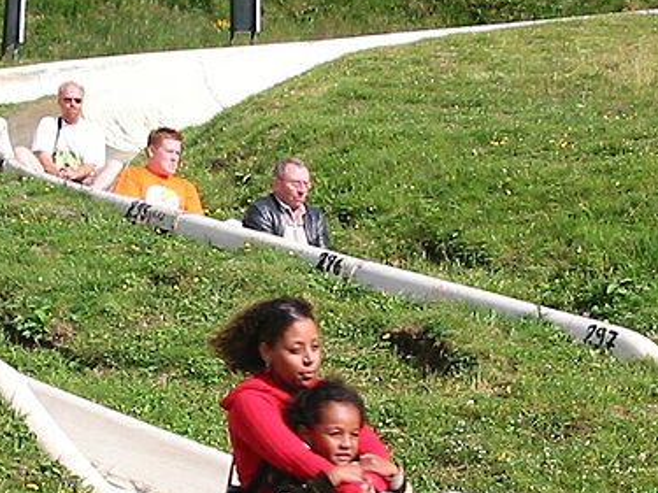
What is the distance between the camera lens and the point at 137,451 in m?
8.08

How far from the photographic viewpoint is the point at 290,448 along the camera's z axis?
6220 millimetres

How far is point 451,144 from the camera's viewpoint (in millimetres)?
14119

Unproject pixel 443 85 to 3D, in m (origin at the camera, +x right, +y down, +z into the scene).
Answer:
(1.16, -1.65, 17.28)

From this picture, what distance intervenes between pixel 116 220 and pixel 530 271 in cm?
323

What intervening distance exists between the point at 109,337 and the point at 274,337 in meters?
3.90

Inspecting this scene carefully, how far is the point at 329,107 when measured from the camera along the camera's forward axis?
1693 cm

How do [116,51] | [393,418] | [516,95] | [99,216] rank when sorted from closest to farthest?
1. [393,418]
2. [99,216]
3. [516,95]
4. [116,51]

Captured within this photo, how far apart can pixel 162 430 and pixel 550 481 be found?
1.90 metres

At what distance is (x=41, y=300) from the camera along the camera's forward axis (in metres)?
10.9

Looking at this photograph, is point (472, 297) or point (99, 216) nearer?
point (472, 297)

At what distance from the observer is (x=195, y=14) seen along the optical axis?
31409 millimetres

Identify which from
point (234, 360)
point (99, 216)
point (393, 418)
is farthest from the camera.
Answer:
point (99, 216)

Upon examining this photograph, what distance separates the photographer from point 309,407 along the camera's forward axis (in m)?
6.32

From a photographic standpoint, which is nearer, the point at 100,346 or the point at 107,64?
the point at 100,346

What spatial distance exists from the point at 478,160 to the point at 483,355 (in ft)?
14.1

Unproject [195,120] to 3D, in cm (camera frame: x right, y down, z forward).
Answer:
(-176, -167, 2202)

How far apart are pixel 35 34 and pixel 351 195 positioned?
18114mm

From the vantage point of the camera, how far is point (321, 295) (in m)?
10.6

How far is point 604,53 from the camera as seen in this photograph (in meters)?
18.7

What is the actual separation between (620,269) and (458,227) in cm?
162

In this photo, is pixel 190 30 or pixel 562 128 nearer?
pixel 562 128

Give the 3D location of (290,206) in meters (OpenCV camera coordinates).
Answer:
(-0.27, -0.29, 11.82)
